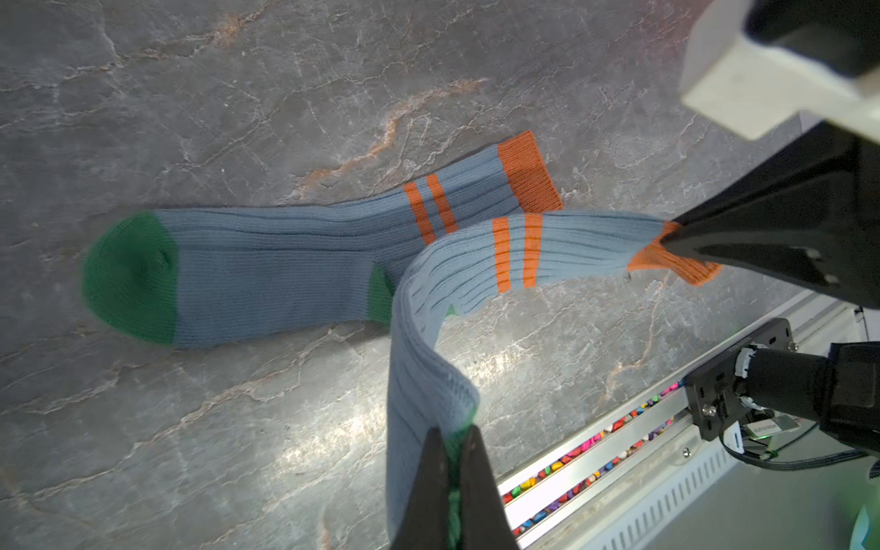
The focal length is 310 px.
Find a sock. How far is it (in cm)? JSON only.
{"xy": [194, 277], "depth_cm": 18.1}
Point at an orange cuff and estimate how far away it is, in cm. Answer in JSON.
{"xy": [698, 272], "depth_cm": 17.2}
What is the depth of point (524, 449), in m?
0.259
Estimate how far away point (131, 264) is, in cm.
16.5
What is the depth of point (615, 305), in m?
0.301
